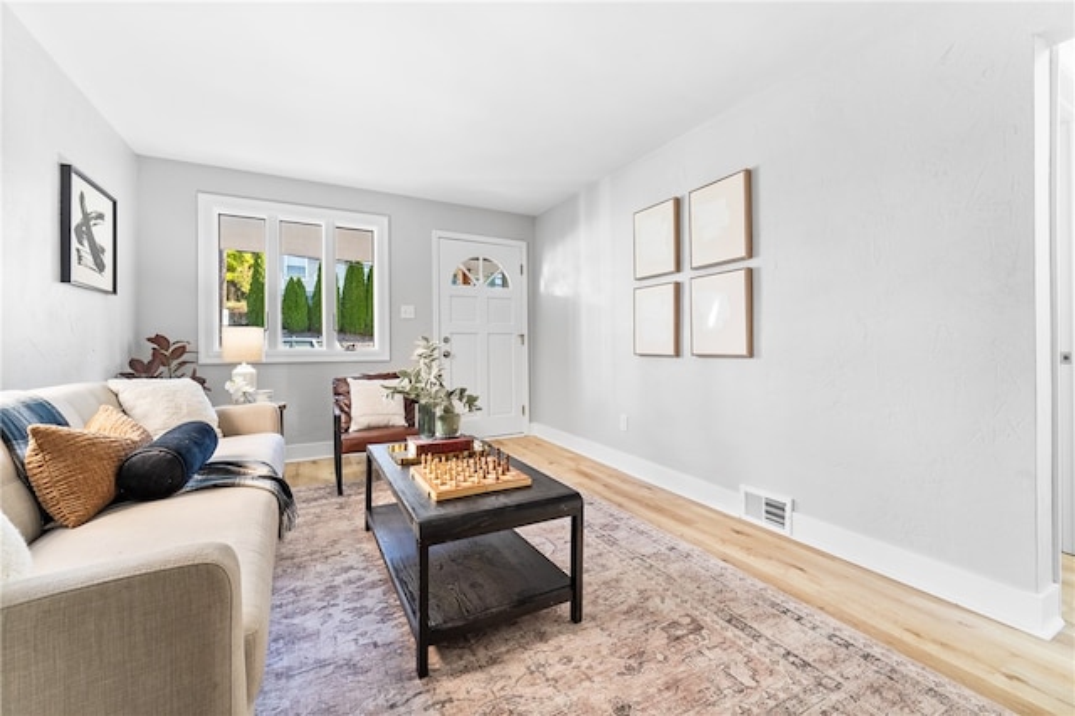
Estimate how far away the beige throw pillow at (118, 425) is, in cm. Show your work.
Endpoints: (89, 419), (151, 438)
Actual size ≈ 24.1 cm
Apparent size = √((151 − 89)² + (438 − 419)²) = 65 px
Focal length ≈ 450 px
Depth = focal length × actual size / apparent size = 450 × 24.1 / 65 = 166.8 cm
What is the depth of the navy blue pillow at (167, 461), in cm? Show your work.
Endpoints: (119, 495), (218, 432)
Actual size ≈ 39.1 cm
Apparent size = √((218 − 119)² + (495 − 432)²) = 117 px
Depth = focal length × actual size / apparent size = 450 × 39.1 / 117 = 150.4 cm
